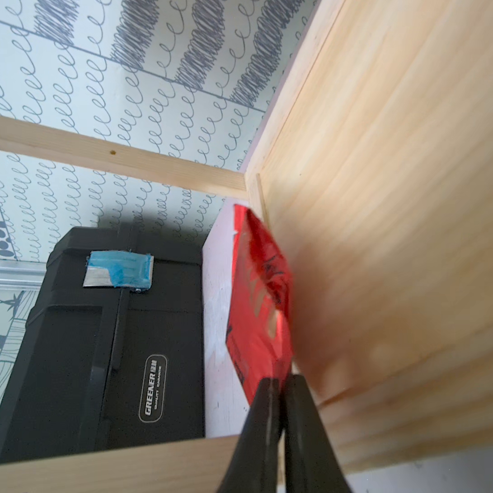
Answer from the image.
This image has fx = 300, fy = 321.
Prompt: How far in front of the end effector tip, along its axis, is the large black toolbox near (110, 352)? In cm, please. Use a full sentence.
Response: Looking down the gripper's axis, the fingertips are behind the large black toolbox near (110, 352) by 15.5 centimetres.

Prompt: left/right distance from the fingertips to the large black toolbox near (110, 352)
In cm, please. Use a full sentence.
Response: Taken left-right from the claw, the large black toolbox near (110, 352) is located 17.2 centimetres left.

